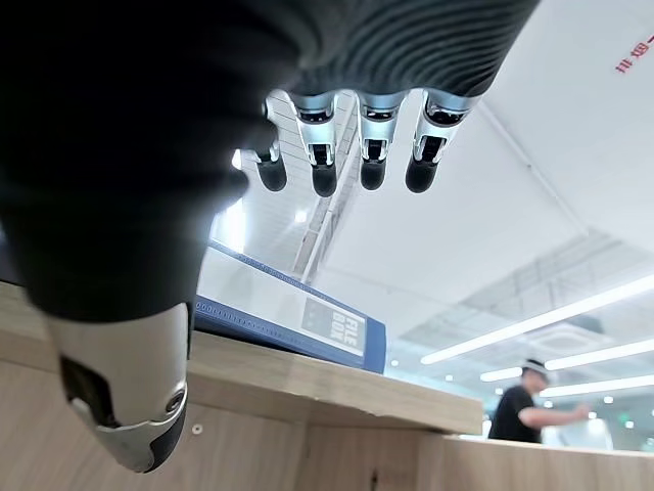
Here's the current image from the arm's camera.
Q1. Measure the spot at (240, 477) to the spot at (188, 437), straight line. Measure in metres.
A1. 0.077 m

Q2. Need the closer of the spot at (240, 477) and the spot at (334, 311) to the camera.
A2. the spot at (334, 311)

Q3. camera to the spot at (305, 314) distance pls
Measure in metres.
A3. 0.204 m

Q4. What distance is there between the spot at (266, 302) and the spot at (334, 311)? Measure in metres.
A4. 0.047 m

Q5. Which is closer: the spot at (188, 437), the spot at (125, 463)?
A5. the spot at (125, 463)

